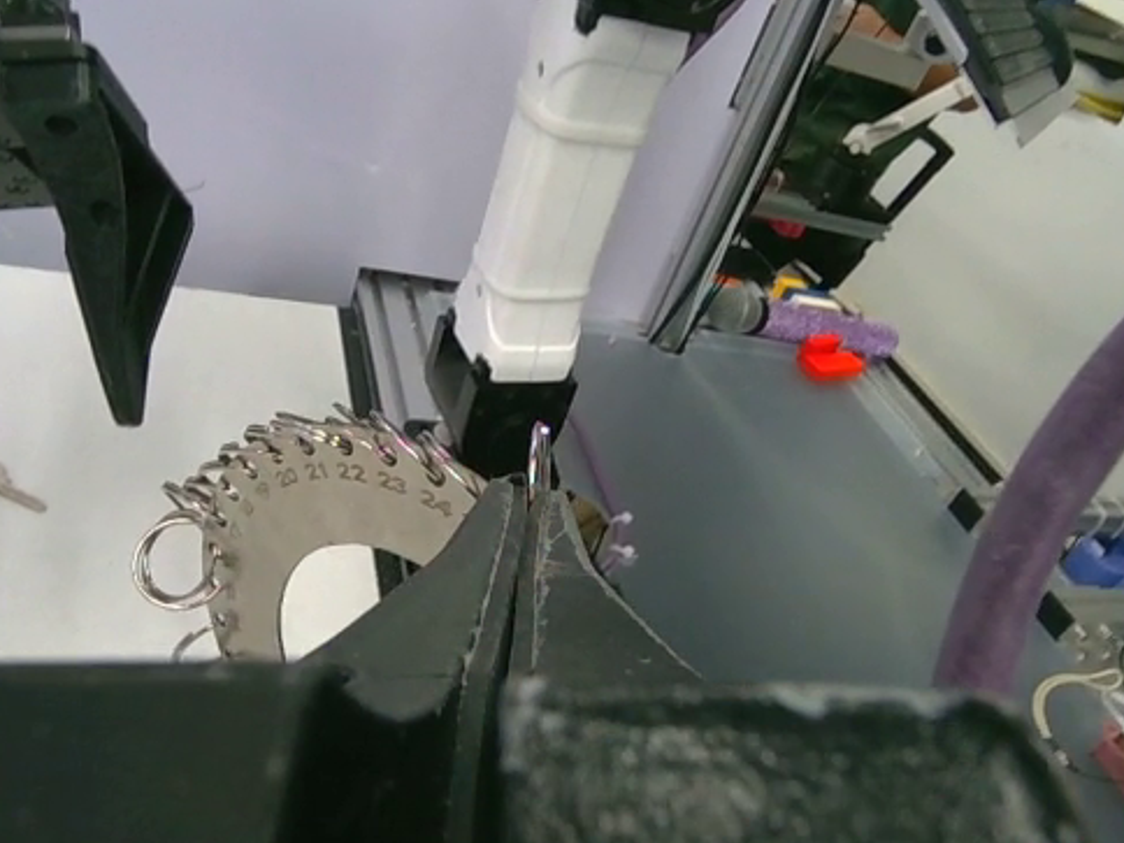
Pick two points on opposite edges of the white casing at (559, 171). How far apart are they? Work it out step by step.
Real span ≈ 18.1 cm
Edge pixels: (488, 366), (615, 19)
Apparent span = √((615 - 488)² + (366 - 19)²) = 370 px
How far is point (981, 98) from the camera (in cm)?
66.1
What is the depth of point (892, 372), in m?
1.024
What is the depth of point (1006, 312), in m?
2.602
